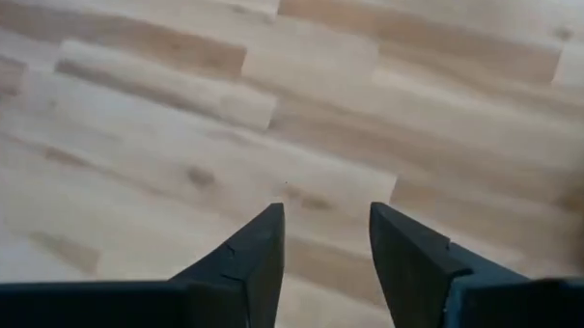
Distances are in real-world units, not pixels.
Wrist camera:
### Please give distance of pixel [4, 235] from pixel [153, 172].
0.213 metres

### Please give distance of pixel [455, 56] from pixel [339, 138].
0.143 metres

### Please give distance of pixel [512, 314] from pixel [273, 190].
0.300 metres

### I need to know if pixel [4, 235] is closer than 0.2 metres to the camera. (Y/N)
N

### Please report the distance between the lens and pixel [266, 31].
0.346 metres

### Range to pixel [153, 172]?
0.363 metres

